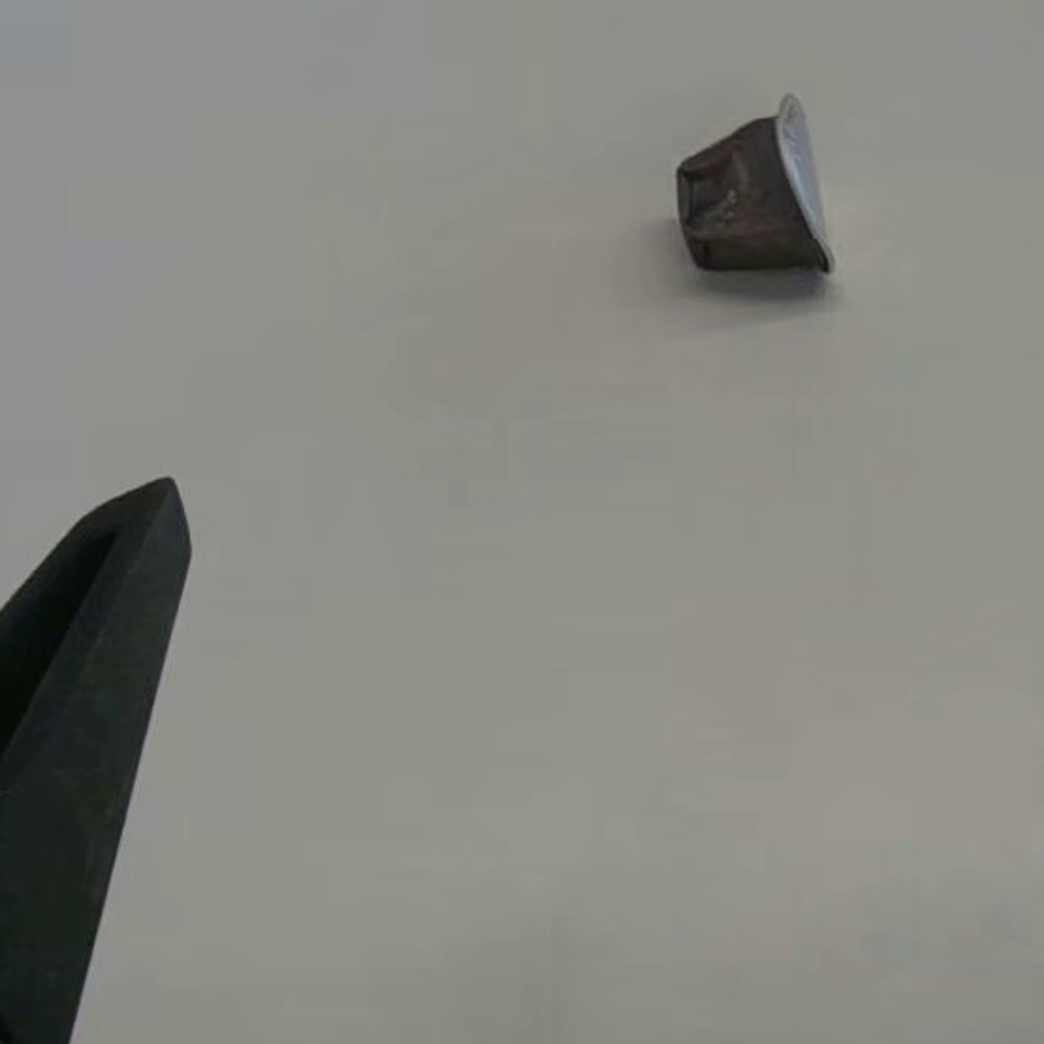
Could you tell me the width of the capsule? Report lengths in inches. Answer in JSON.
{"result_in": 1}
